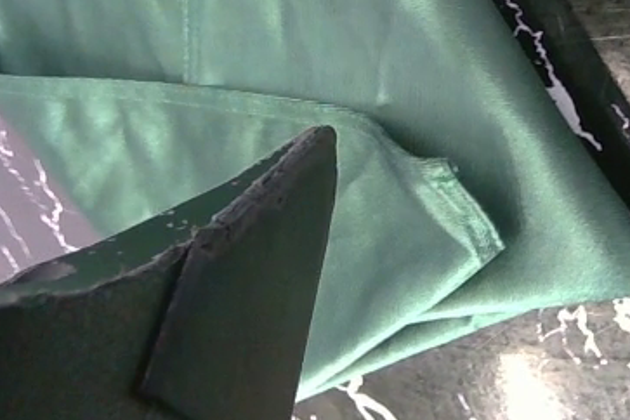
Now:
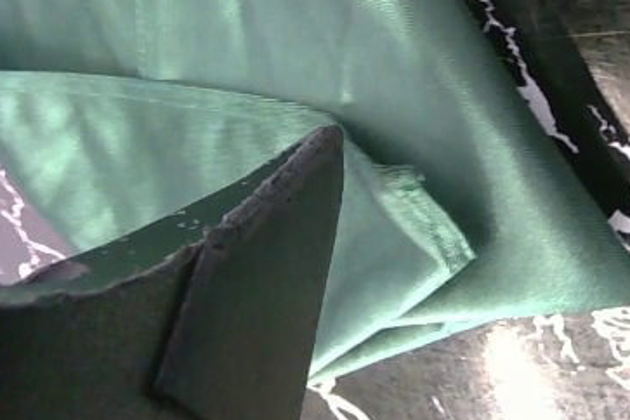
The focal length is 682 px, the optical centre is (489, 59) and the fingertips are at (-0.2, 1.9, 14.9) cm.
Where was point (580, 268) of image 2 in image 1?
[605, 257]
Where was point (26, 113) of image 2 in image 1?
[74, 118]
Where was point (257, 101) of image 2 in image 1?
[296, 104]
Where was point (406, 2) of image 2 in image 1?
[442, 8]
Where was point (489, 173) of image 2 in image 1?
[518, 167]
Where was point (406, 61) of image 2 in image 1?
[442, 63]
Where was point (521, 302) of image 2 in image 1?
[548, 292]
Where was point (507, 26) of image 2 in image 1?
[535, 31]
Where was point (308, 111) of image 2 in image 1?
[344, 113]
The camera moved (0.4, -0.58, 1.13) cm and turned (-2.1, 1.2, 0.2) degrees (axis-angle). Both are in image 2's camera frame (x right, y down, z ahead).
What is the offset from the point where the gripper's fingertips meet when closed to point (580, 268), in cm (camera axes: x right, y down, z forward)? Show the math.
Same point in image 1: (605, 257)
Lens distortion: small
Corrected for the turn = (605, 257) rotated by (2.1, -1.2, -0.2) degrees = (590, 229)
Parallax in y = 229 - 268 = -39 px
Pixels from centre = 229 - 59 = 170 px
Depth = (focal length · move down - pixels from centre · move ahead) / parallax = (682 · (-0.58) - 170 · 1.13) / (-39) = (-395.56 - 192.1) / (-39) = -587.66 / (-39) = 15.1 cm
Right of the camera = (x - centre x) · depth / focal length = (580 - 489) · 15.1 / 682 = 2.0 cm
Down from the camera = (y - centre y) · depth / focal length = (268 - 59) · 15.1 / 682 = 4.6 cm
Offset = (right, down, depth) - fingertips = (2.0, 4.6, 15.1) - (-0.2, 1.9, 14.9) = (2.2, 2.7, 0.2) cm
Is that point where the fingertips would close? no
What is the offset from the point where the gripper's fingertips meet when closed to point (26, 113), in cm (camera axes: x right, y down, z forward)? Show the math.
Same point in image 1: (74, 118)
Lens distortion: too large to triangulate
Estimated depth ≈ 25.1 cm
Right of the camera ≈ -17.3 cm
Down from the camera ≈ 2.0 cm
Offset = (right, down, depth) - fingertips = (-17.3, 2.0, 25.1) - (-0.2, 1.9, 14.9) = (-17.1, 0.1, 10.2) cm
Is that point where the fingertips would close? no
